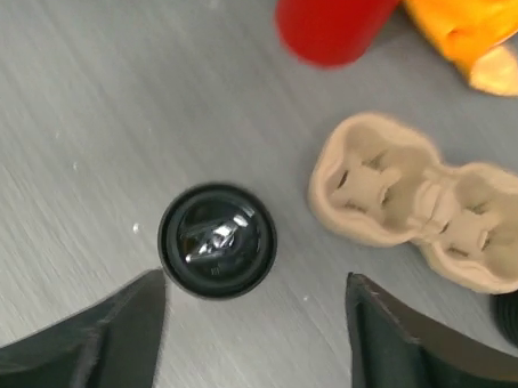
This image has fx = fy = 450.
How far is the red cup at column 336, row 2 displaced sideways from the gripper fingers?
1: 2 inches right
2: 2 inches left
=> 1
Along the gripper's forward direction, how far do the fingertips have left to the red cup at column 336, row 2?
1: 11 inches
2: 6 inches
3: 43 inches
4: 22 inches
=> 1
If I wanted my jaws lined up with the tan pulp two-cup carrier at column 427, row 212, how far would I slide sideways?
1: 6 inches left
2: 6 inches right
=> 2
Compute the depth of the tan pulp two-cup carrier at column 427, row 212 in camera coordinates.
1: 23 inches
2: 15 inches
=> 2
